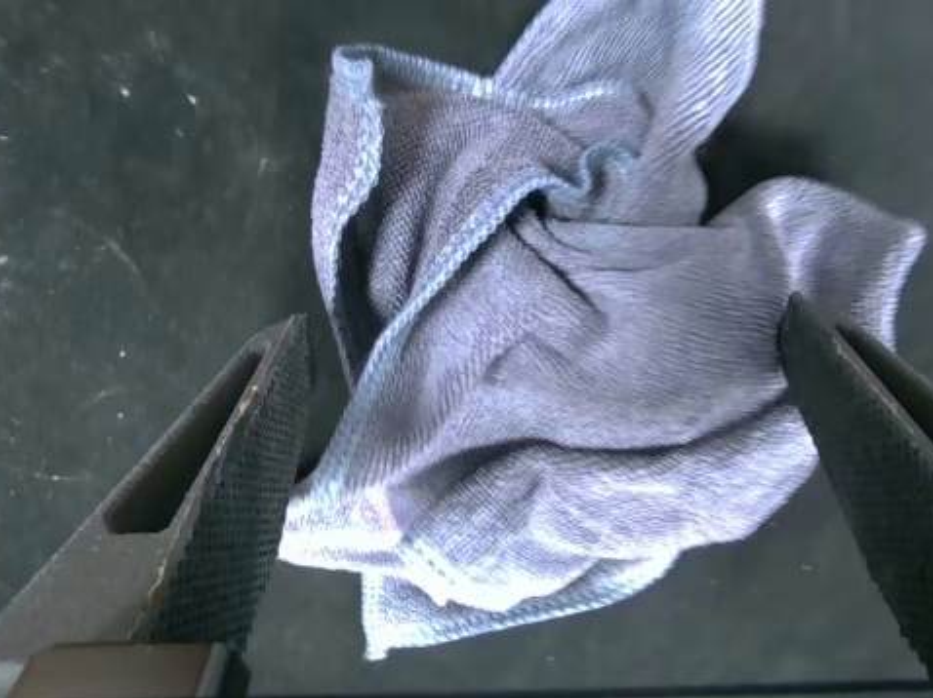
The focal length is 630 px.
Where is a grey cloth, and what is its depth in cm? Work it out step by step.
Pixel: (570, 441)
Edge pixels: (343, 356), (919, 228)
Size in pixels = √((919 − 343)² + (356 − 228)²) = 590 px
Real size ≈ 12.9 cm
Distance = focal length × real size ÷ size in pixels = 630 × 12.9 ÷ 590 = 13.8 cm
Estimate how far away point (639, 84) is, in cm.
13.6
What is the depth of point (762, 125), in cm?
16.1
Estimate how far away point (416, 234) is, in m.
0.14
